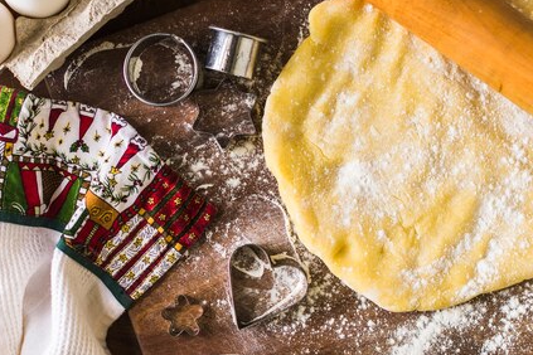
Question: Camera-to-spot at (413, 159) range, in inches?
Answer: Approximately 31.1in.

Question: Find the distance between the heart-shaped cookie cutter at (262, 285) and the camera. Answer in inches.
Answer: Approximately 32.4in.

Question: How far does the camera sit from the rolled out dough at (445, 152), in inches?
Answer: Approximately 31.1in.

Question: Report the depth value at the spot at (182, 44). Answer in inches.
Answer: Approximately 32.0in.

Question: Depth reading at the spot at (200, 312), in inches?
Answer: Approximately 32.1in.

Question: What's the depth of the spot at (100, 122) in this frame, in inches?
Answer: Approximately 32.2in.

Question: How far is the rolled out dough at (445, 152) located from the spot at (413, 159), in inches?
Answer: Approximately 0.8in.

